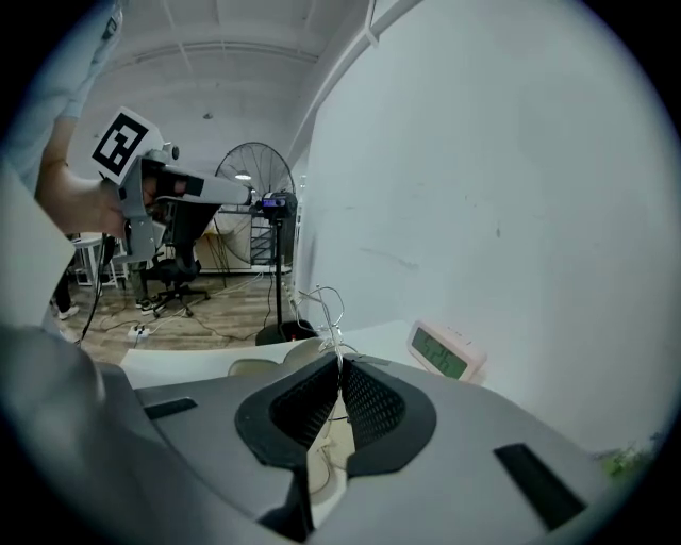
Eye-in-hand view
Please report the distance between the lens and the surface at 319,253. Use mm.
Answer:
It's about 1007 mm away.
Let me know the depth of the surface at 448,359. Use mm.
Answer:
Roughly 206 mm from the viewpoint.
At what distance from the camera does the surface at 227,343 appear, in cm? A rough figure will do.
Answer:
Estimated at 109 cm.
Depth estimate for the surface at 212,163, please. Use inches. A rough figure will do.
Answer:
Around 108 in.
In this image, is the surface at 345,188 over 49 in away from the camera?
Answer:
no
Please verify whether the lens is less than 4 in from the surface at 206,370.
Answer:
no
